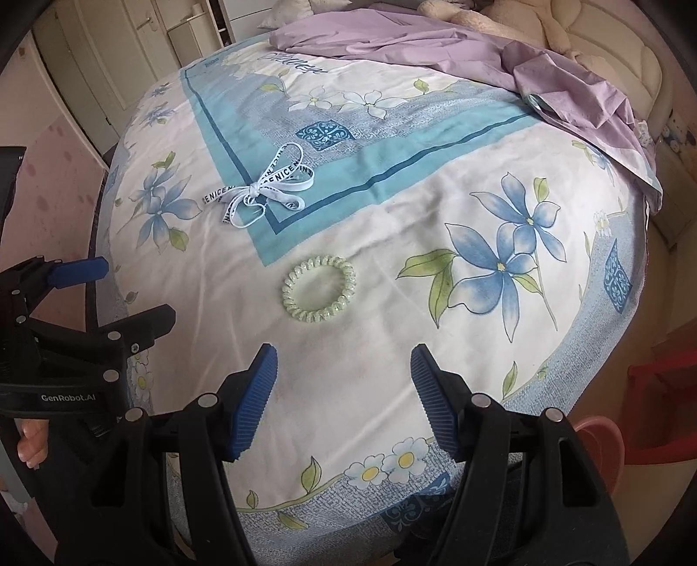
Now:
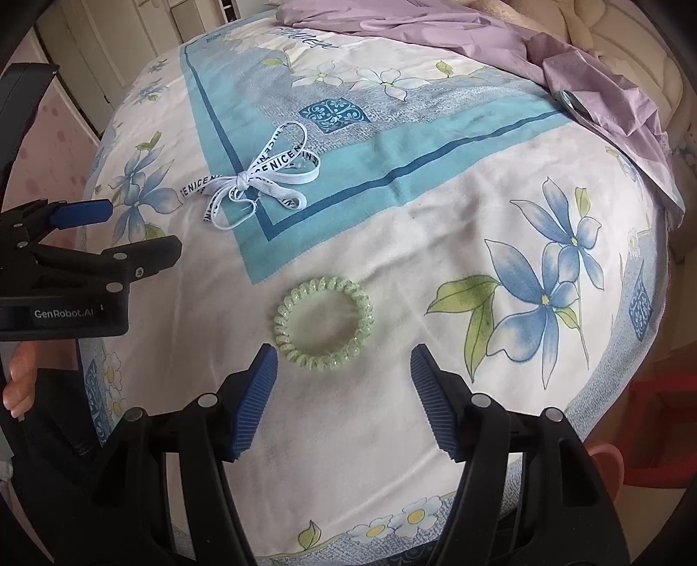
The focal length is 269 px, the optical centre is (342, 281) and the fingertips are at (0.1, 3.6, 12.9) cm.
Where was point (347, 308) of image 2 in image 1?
[337, 277]
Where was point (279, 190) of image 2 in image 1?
[283, 196]
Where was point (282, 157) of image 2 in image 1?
[285, 170]
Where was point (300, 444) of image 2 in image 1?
[302, 381]
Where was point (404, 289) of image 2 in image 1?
[379, 262]
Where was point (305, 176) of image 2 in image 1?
[302, 184]
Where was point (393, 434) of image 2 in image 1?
[376, 369]
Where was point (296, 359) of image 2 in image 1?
[299, 314]
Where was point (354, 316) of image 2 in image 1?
[342, 282]
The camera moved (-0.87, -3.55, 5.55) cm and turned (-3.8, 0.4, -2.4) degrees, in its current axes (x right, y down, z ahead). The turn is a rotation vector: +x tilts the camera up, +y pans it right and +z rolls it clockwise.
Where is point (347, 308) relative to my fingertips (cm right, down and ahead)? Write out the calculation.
In image 1: (337, 277)
Lens distortion: small
Corrected for the turn = (337, 277) rotated by (3.8, -0.4, 2.4) degrees = (336, 259)
Shift in y = 259 − 308 = -49 px
Pixels from centre = 259 − 281 = -22 px
Depth = (focal length × move down − pixels from centre × move ahead) ÷ shift = (269 × (-3.55) − (-22) × 5.55) ÷ (-49) = (-954.95 − (-122.1)) ÷ (-49) = -832.85 ÷ (-49) = 17.0 cm
Right of the camera = (x − centre x) × depth ÷ focal length = (347 − 342) × 17.0 ÷ 269 = 0.3 cm
Down from the camera = (y − centre y) × depth ÷ focal length = (308 − 281) × 17.0 ÷ 269 = 1.7 cm
Offset = (right, down, depth) − fingertips = (0.3, 1.7, 17.0) − (0.1, 3.6, 12.9) = (0.2, -1.9, 4.1) cm
If I closed now, would that point be between the fingertips? no
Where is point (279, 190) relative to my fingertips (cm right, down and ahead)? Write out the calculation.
In image 1: (283, 196)
Lens distortion: small
Corrected for the turn = (283, 196) rotated by (3.8, -0.4, 2.4) degrees = (284, 173)
Shift in y = 173 − 190 = -17 px
Pixels from centre = 173 − 281 = -108 px
Depth = (focal length × move down − pixels from centre × move ahead) ÷ shift = (269 × (-3.55) − (-108) × 5.55) ÷ (-17) = (-954.95 − (-599.4)) ÷ (-17) = -355.55 ÷ (-17) = 20.9 cm
Right of the camera ≈ -5.2 cm
Down from the camera ≈ -7.5 cm
Offset = (right, down, depth) − fingertips = (-5.2, -7.5, 20.9) − (0.1, 3.6, 12.9) = (-5.3, -11.1, 8.0) cm
If I closed now, would that point be between the fingertips? no
